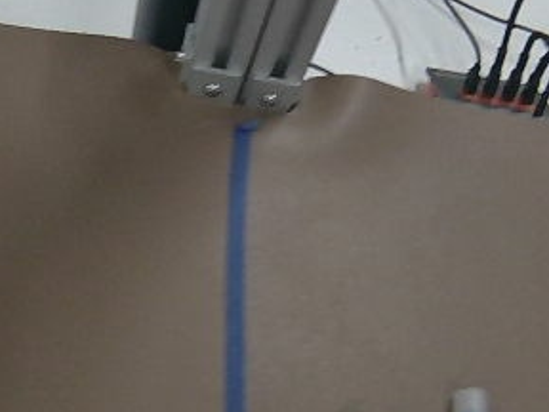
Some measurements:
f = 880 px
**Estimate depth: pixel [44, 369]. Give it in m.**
Roughly 0.328 metres

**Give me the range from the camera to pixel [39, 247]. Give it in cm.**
Roughly 35.4 centimetres

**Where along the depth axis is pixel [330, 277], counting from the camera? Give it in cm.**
Roughly 37.7 centimetres

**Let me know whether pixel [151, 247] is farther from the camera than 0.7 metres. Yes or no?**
No

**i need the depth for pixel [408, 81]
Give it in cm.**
Roughly 58.3 centimetres

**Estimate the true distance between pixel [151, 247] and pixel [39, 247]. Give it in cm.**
Roughly 4.6 centimetres

